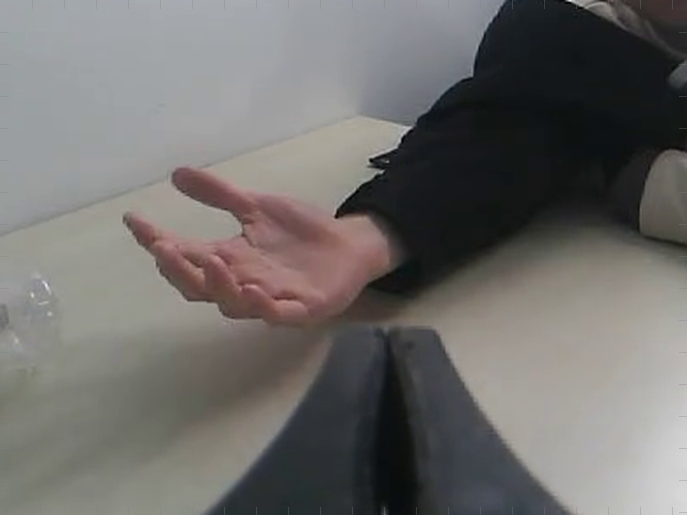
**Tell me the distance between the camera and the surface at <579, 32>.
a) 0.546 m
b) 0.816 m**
b)

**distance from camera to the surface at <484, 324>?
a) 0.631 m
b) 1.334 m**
a)

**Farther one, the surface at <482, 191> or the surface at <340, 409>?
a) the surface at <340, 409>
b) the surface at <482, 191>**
b)

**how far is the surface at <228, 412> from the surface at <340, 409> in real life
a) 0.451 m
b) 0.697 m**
a)

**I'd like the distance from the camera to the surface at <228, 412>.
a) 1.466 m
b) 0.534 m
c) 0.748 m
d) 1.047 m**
b)

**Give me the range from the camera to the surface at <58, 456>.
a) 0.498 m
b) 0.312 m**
a)

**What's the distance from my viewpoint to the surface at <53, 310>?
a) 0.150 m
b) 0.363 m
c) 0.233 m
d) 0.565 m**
d)

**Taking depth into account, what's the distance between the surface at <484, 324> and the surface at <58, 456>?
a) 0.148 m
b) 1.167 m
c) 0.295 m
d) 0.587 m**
c)

